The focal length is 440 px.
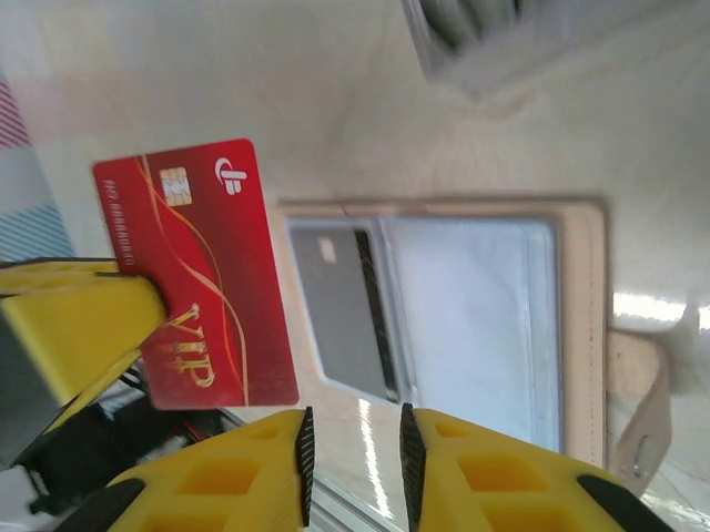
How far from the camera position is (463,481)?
6.3 cm

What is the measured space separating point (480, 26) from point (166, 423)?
47.0cm

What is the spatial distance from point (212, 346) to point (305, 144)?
10.4cm

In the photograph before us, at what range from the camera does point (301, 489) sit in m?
0.08

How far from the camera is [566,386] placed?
0.15m

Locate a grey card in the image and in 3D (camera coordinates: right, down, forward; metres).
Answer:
[333,309], at (-0.008, 0.022, 0.224)

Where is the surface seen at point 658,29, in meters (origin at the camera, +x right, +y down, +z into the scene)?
(0.072, -0.056, 0.101)

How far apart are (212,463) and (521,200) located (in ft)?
0.38

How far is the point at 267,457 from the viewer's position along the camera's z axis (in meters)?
0.07

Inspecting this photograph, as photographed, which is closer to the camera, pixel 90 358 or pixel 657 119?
pixel 657 119

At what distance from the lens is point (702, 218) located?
108 mm

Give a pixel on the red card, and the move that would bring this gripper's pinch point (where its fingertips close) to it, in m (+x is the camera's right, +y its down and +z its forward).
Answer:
[200,277], offset (-0.048, -0.032, 0.044)

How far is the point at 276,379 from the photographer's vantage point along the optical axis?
0.464 ft

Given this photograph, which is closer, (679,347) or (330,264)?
(679,347)

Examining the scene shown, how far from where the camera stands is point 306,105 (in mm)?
191

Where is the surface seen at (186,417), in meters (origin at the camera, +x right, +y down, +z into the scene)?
(-0.176, 0.162, 0.468)

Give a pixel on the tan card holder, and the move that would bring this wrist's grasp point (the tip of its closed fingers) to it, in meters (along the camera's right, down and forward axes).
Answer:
(582, 321), offset (0.074, -0.018, 0.047)

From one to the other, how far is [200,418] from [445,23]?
1.398 feet

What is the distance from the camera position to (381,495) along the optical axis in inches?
10.55

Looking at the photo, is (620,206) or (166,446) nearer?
(620,206)
